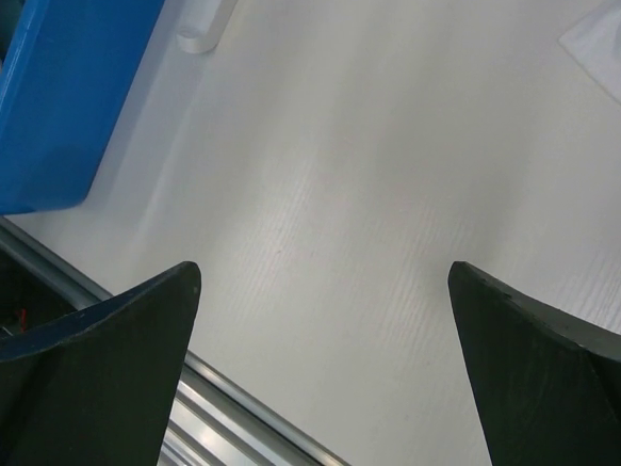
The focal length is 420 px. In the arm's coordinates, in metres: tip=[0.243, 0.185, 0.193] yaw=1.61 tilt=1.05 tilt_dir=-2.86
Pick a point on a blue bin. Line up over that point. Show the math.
Blue bin: at (94, 4)
Spot straight below the gripper: (420, 268)
Offset right in the picture ≈ -0.271 m
Offset up in the picture ≈ 0.234 m
Picture right, in the arm's axes = (cos(yaw), sin(yaw)) = (cos(1.61), sin(1.61)) = (-0.039, 0.999)
Picture up, in the arm's axes = (-sin(yaw), cos(yaw)) = (-0.999, -0.039)
Move = offset right * picture right + offset up * picture up = -0.271 * (-0.039, 0.999) + 0.234 * (-0.999, -0.039) = (-0.223, -0.280) m
Target = tip + move = (0.243, 0.185) + (-0.223, -0.280) = (0.020, -0.095) m
Distance to move = sqrt((-0.223)^2 + (-0.280)^2) = 0.358 m
Lined up already (within 0.02 m)? 0.358 >= 0.02, so no
